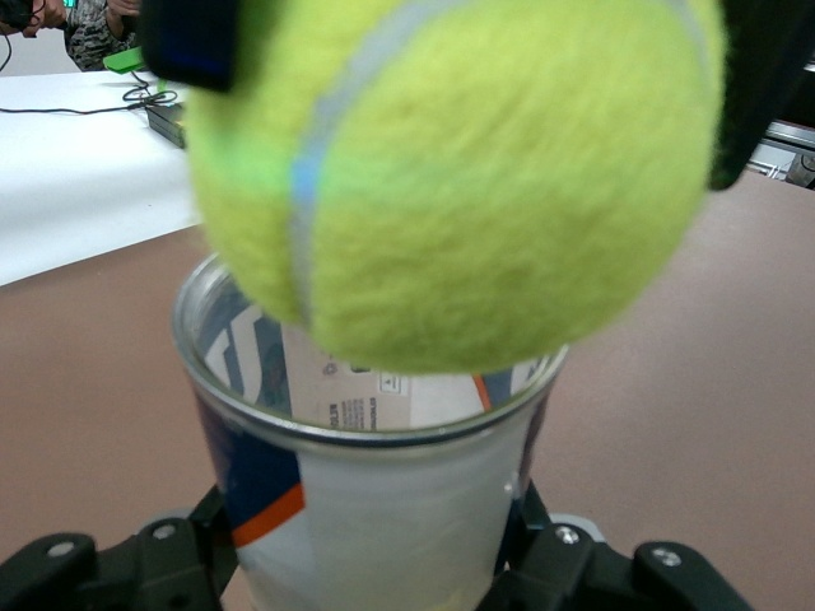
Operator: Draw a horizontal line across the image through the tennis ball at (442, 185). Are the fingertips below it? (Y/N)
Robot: Y.
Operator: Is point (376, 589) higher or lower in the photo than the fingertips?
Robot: Lower.
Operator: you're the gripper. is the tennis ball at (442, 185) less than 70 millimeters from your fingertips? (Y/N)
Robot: N.
